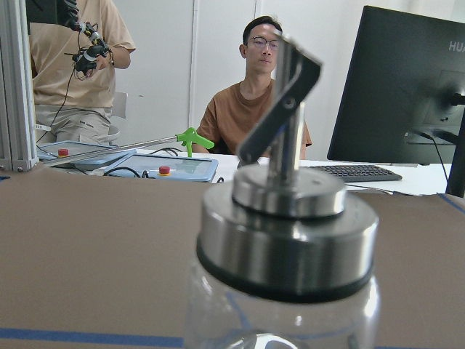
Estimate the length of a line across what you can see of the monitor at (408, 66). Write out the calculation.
Real size ≈ 31.3 cm
Endpoints: (390, 162), (418, 15)
Apparent size = √((418 - 390)² + (162 - 15)²) = 150 px
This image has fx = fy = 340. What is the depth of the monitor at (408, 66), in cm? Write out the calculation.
Distance = focal length · real size / apparent size = 340 · 31.3 / 150 = 70.9 cm
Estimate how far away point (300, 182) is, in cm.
9.3
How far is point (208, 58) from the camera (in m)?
2.39
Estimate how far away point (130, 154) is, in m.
1.09
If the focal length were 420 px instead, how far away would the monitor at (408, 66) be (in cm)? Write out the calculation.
Distance = focal length · real size / apparent size = 420 · 31.3 / 150 = 87.6 cm
